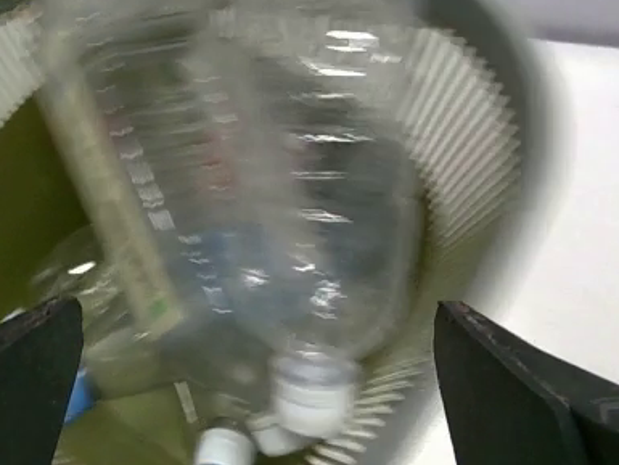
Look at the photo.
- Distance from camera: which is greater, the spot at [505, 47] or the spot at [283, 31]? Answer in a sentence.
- Between the spot at [505, 47] and the spot at [283, 31], the more distant from the lens is the spot at [283, 31].
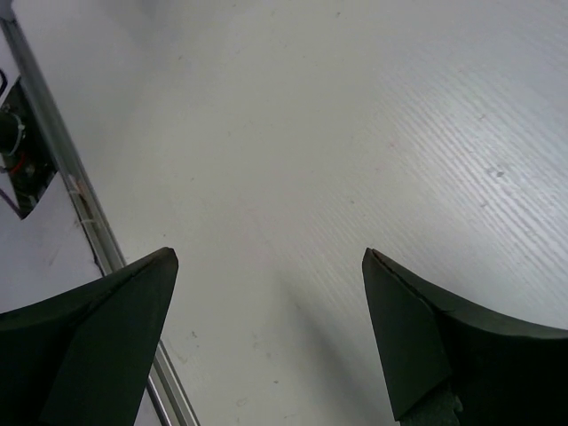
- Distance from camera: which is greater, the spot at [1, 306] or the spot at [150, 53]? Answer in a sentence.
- Between the spot at [1, 306] and the spot at [150, 53], the more distant from the lens is the spot at [1, 306].
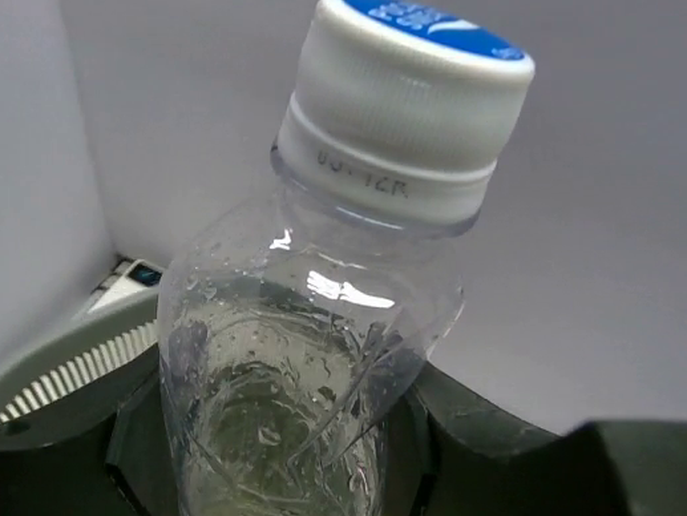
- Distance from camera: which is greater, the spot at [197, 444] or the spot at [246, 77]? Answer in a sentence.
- Between the spot at [197, 444] and the spot at [246, 77], the more distant from the lens is the spot at [246, 77].
